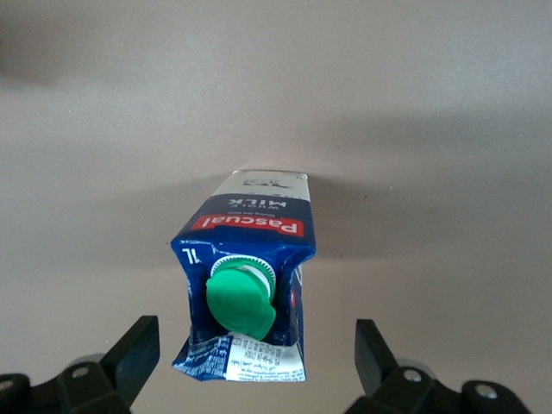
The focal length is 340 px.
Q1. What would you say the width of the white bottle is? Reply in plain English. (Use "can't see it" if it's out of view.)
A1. can't see it

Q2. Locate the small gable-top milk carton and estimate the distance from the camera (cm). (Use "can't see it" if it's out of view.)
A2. (251, 276), 14.5 cm

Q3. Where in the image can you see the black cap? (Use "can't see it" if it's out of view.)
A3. can't see it

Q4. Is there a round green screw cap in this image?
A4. yep

